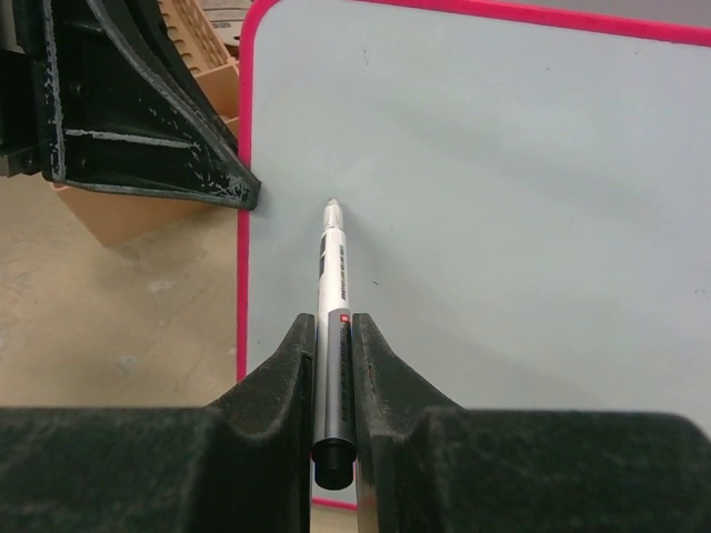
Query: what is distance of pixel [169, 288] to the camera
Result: 402 millimetres
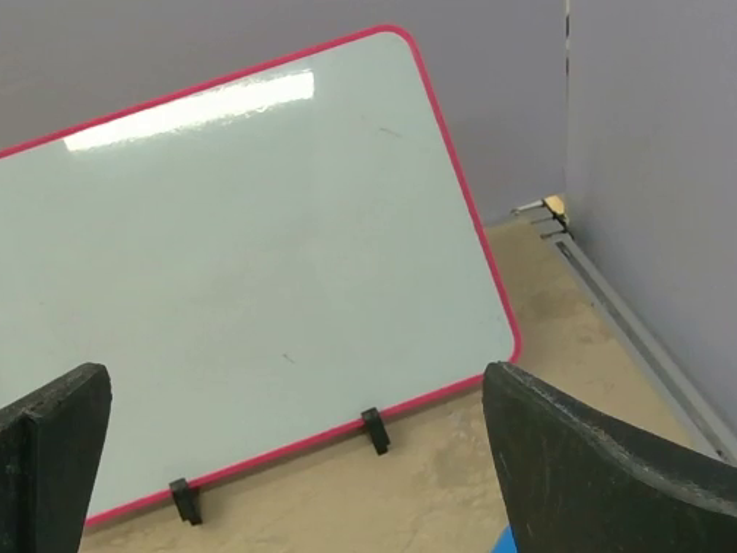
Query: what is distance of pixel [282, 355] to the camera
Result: 492 millimetres
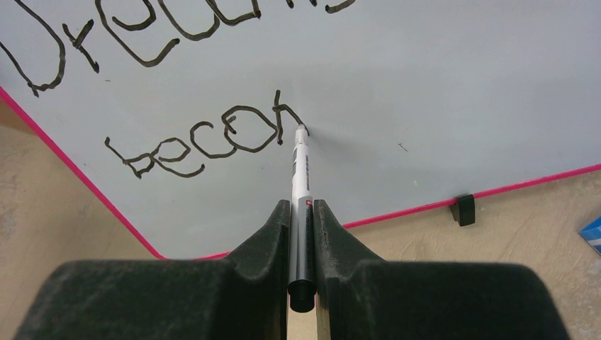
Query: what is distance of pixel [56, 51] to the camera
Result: 176 millimetres
